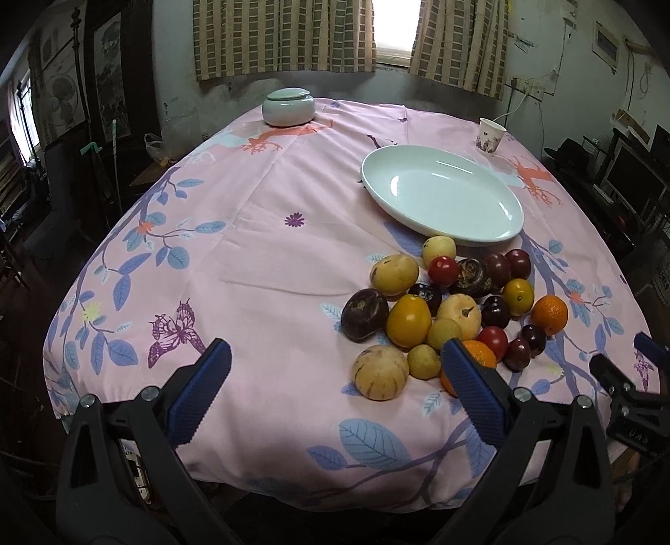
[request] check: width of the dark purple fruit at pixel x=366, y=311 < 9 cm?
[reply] Yes
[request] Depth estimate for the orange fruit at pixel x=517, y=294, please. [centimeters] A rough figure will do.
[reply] Roughly 20 cm
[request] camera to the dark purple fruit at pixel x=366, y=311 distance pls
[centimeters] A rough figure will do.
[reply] Roughly 20 cm
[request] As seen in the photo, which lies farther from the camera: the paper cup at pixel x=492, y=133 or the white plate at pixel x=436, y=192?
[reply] The paper cup
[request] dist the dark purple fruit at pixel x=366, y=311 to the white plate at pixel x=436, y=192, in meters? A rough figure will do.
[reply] Roughly 0.26 m
